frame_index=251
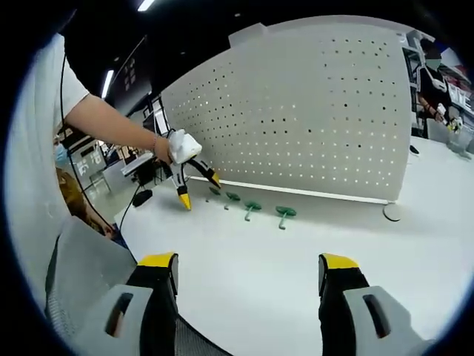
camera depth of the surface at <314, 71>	213 mm.
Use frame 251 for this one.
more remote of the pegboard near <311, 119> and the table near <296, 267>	The pegboard.
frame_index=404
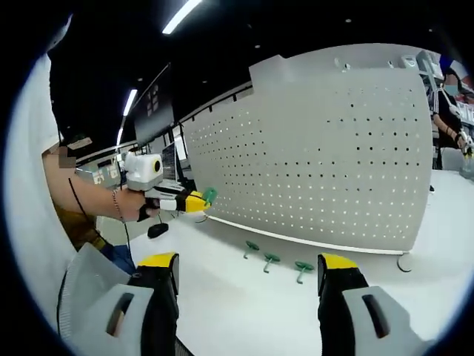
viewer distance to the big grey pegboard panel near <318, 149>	277 mm.
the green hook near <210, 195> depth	295 mm.
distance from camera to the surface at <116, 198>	243 mm.
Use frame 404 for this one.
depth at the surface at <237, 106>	361 mm.
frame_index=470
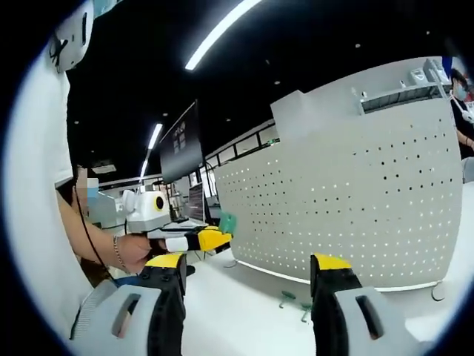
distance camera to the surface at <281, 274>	404 mm.
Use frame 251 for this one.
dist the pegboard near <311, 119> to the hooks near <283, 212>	197 mm.
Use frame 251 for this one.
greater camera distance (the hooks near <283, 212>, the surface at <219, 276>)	The hooks near <283, 212>.
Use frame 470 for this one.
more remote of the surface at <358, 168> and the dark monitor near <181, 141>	The dark monitor near <181, 141>.
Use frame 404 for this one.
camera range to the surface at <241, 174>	425 mm.
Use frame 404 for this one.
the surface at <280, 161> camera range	338 mm.
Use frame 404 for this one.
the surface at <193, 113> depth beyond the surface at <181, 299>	4223 mm.
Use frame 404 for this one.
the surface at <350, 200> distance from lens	259 mm.
